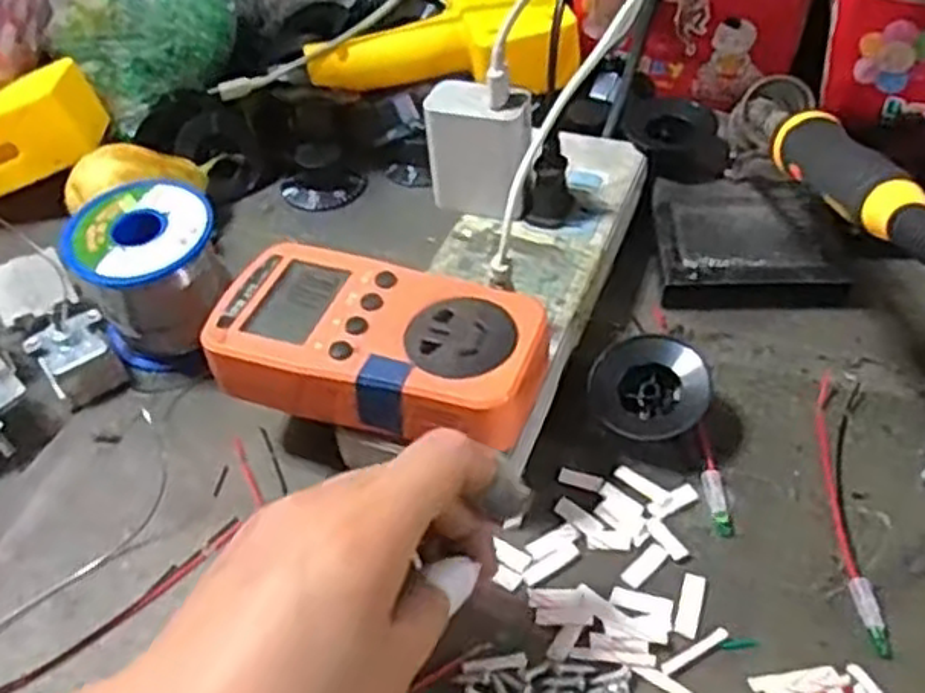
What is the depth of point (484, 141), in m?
0.412
